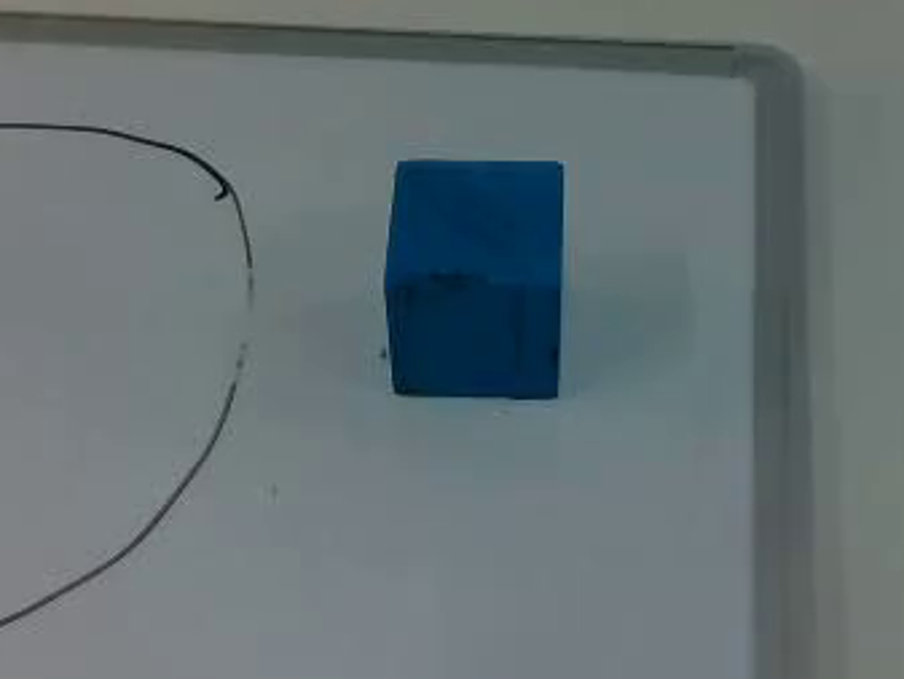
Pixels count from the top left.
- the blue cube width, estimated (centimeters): 5
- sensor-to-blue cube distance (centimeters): 44
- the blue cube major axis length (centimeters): 7
